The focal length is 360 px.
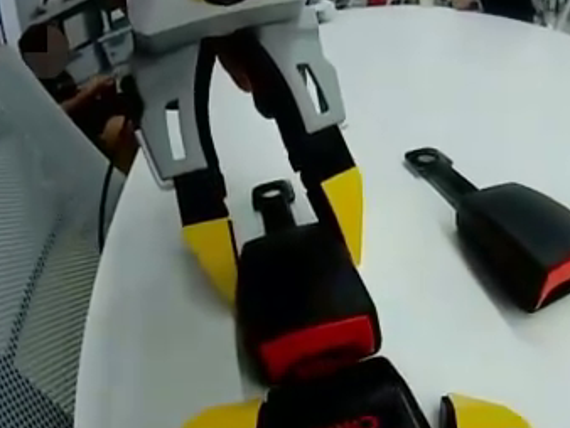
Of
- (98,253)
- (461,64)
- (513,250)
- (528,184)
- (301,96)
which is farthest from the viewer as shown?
(461,64)

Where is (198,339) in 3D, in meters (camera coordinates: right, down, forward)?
(-0.043, 0.058, 0.160)

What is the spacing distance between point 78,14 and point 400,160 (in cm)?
237.6

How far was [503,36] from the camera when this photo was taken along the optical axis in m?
0.647

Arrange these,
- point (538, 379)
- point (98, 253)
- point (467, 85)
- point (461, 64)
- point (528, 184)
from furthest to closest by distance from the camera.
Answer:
point (461, 64)
point (467, 85)
point (98, 253)
point (528, 184)
point (538, 379)

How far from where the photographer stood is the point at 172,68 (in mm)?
144

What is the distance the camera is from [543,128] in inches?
10.13

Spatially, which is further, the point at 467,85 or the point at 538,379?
the point at 467,85

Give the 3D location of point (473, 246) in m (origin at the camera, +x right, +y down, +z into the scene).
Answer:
(0.097, 0.016, 0.166)

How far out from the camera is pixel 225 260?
161mm

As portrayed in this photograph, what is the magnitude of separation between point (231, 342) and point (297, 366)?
4.7cm

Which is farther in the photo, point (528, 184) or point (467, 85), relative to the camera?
point (467, 85)

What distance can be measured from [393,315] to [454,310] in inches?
1.09

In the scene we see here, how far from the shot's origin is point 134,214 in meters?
0.267

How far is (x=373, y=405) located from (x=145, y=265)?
0.168 metres

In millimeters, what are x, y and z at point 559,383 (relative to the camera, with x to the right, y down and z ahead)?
(105, 65, 97)

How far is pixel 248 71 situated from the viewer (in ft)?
0.576

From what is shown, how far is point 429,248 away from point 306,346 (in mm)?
93

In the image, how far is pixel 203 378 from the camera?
5.58 inches

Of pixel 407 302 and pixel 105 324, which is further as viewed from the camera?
pixel 105 324

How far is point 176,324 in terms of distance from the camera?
170 mm

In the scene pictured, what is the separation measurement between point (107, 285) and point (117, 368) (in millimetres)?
68

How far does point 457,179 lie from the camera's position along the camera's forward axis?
20.6cm
